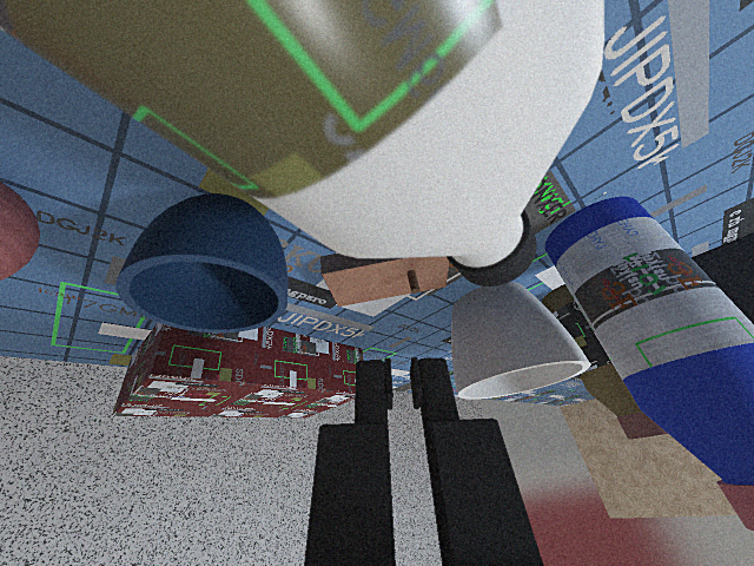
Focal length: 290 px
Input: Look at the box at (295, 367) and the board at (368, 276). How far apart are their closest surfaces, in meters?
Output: About 0.065 metres.
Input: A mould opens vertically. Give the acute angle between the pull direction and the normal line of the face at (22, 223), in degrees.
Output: About 83 degrees.
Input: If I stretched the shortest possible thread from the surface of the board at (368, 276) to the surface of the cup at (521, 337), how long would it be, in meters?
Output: About 0.036 metres.
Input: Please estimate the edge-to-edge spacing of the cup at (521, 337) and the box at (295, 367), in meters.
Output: About 0.079 metres.
